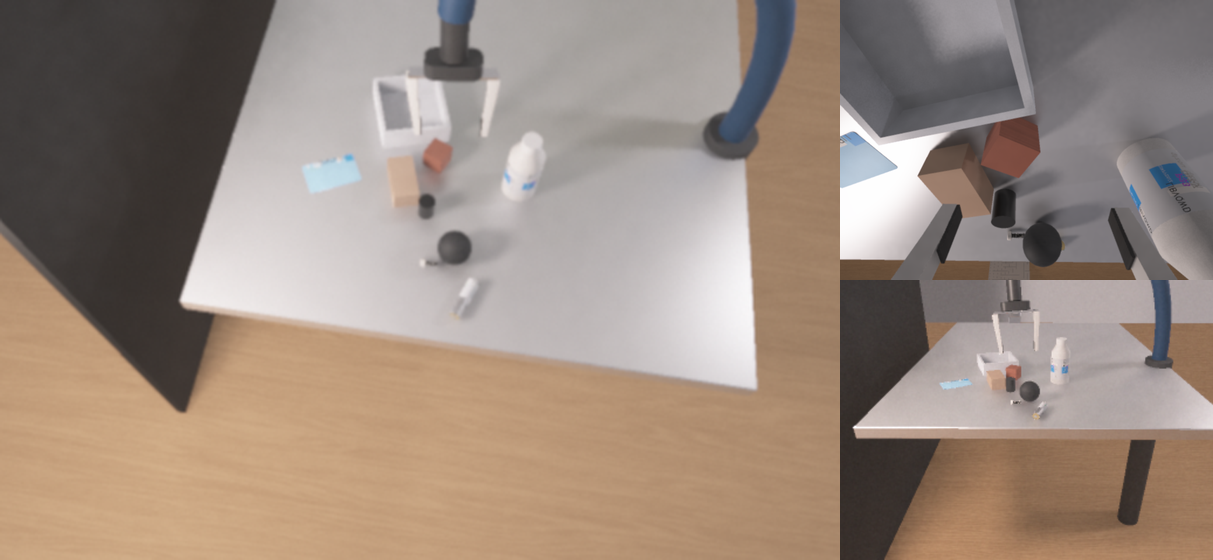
From the camera, how far is the point at 979,263? I need it in inches.
89.9
From the camera, how far is the point at 1077,257? I need it in inches.
14.9
From the camera, how far is the block at 958,179? I need it in inches.
7.0
From the camera, how far is the cylinder at 1004,209? I need it in inches.
8.7
From the camera, how far is the card at 860,160? I need it in inches.
8.1
